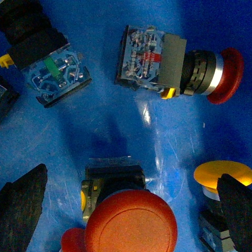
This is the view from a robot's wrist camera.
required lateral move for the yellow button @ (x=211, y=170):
right
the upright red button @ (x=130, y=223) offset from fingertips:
0.002 m left, 0.001 m down, 0.027 m back
